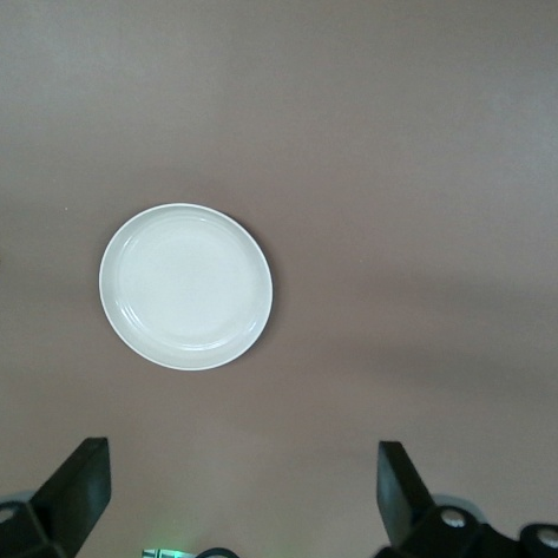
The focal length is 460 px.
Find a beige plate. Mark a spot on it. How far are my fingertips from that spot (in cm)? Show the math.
Where the fingertips would meet: at (247, 451), depth ≈ 16.4 cm
Beige plate: at (186, 287), depth ≈ 53.9 cm
Forward = object depth - fingertip depth = 53.9 - 16.4 = 37.5 cm
Right of the fingertips ≈ -9.6 cm
Down from the fingertips ≈ -5.7 cm
Distance = √(forward² + right² + down²) = √(37.5² + (-9.6)² + (-5.7)²) = 39.1 cm
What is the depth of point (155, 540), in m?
0.655
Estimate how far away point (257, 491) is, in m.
0.622
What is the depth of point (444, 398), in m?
0.569
